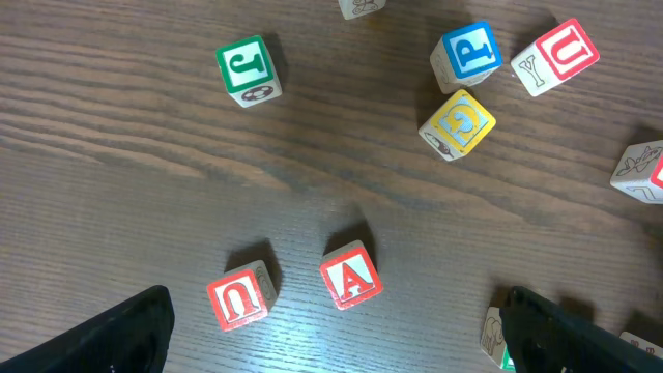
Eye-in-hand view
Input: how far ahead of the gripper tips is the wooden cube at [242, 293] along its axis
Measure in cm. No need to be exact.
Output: About 8 centimetres
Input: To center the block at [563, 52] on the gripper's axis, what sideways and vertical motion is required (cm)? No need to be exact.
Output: 14 centimetres right; 6 centimetres up
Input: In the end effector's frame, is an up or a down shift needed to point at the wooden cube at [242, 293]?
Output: Down
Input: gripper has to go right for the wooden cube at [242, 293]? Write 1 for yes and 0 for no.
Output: 0
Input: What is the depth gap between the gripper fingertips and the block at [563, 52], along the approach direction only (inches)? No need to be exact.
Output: About 6 inches
